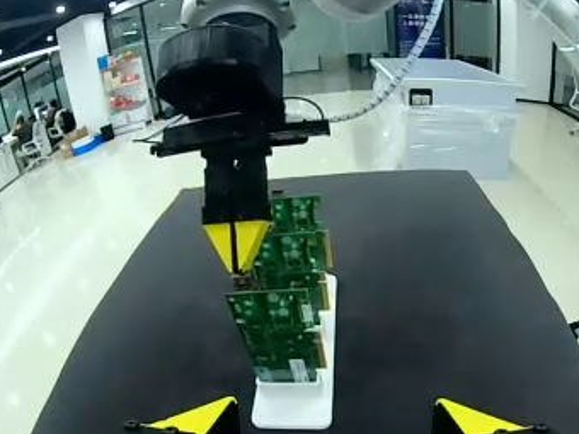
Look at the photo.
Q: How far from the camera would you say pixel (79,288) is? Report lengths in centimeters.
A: Somewhere near 201.4 centimeters.
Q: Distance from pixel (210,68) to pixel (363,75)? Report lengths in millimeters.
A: Estimated: 5281 millimeters.
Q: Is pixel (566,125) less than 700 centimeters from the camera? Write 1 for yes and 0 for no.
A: 1
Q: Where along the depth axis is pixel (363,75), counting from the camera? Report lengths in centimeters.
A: About 494.4 centimeters.
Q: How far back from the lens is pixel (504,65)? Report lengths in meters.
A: The camera is 4.273 meters from pixel (504,65).
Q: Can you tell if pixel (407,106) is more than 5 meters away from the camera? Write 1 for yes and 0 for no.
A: 0
